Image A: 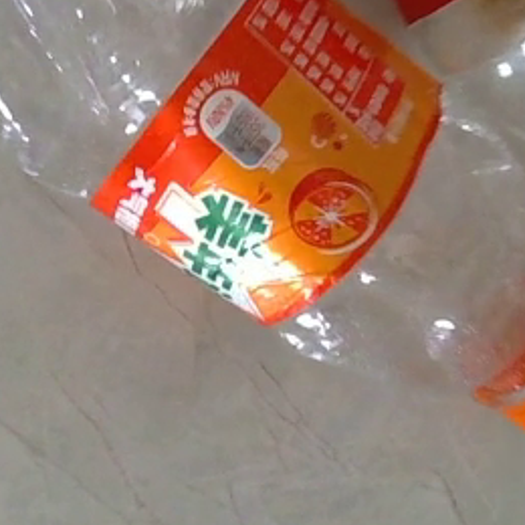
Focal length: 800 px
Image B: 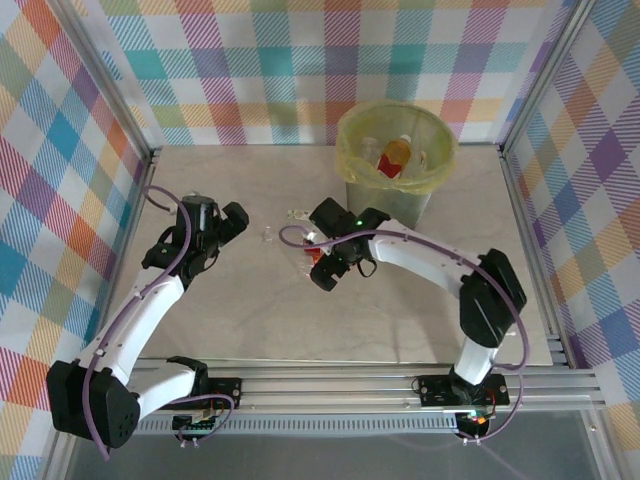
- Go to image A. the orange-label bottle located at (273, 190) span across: 4.1 cm
